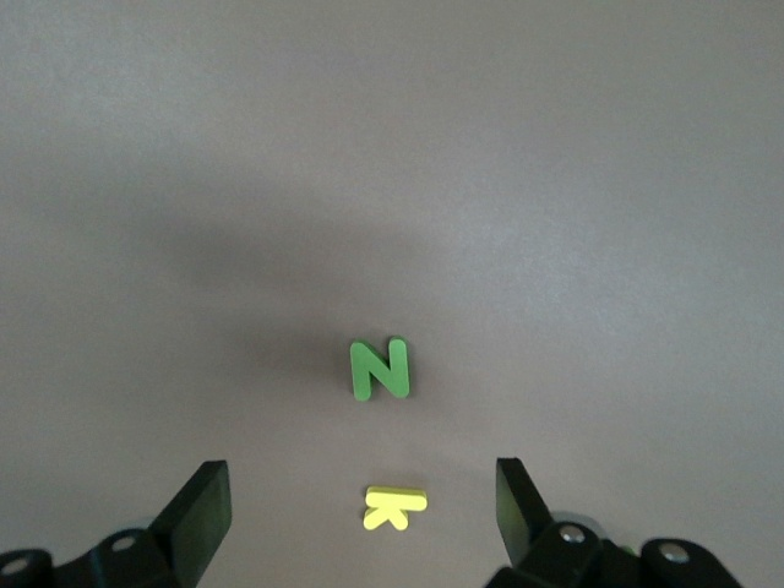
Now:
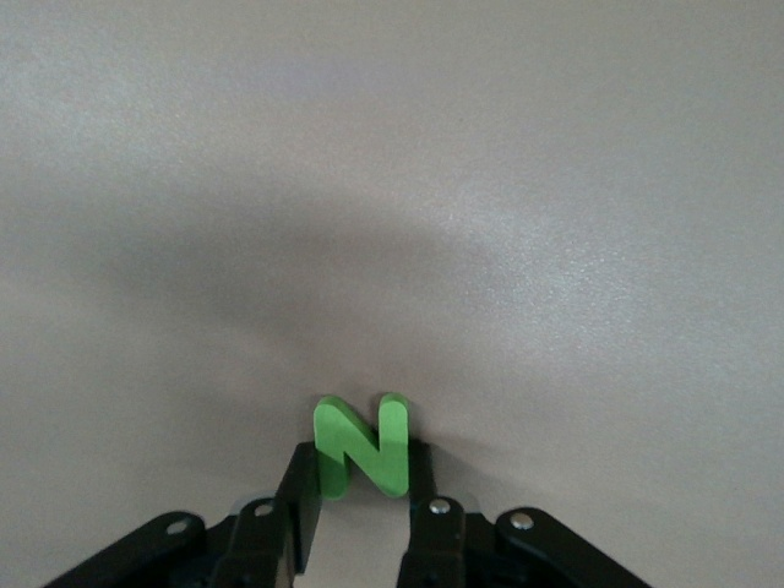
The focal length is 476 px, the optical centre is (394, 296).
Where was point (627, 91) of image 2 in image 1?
[563, 154]
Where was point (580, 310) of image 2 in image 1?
[527, 287]
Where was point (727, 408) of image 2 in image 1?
[613, 351]
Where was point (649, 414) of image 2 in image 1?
[566, 352]
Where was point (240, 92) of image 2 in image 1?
[326, 143]
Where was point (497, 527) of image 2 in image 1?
on the gripper
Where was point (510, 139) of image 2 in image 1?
[490, 180]
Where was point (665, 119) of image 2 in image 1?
[585, 173]
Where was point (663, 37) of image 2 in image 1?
[586, 123]
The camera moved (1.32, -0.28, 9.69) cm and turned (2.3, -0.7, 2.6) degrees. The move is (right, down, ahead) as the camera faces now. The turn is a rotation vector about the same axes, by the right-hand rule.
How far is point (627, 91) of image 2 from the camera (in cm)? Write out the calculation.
Match in image 1: (563, 154)
Lens distortion: small
Corrected for the turn = (563, 154) rotated by (-2.3, 0.7, -2.6) degrees = (561, 166)
Shift in y = 166 - 91 = 75 px
Pixels from centre = 166 - 296 = -130 px
Depth = (focal length · move down - pixels from centre · move ahead) / shift = (476 · (-0.28) - (-130) · 9.69) / 75 = (-133.28 - (-1259.7)) / 75 = 1126.42 / 75 = 15.0 cm
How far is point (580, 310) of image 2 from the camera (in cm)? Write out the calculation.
Match in image 1: (527, 287)
Lens distortion: small
Corrected for the turn = (527, 287) rotated by (-2.3, 0.7, -2.6) degrees = (533, 300)
Shift in x = 533 - 580 = -47 px
Pixels from centre = 533 - 394 = 139 px
Depth = (focal length · move right - pixels from centre · move ahead) / shift = (476 · 1.32 - 139 · 9.69) / (-47) = (628.32 - 1346.91) / (-47) = -718.59 / (-47) = 15.3 cm
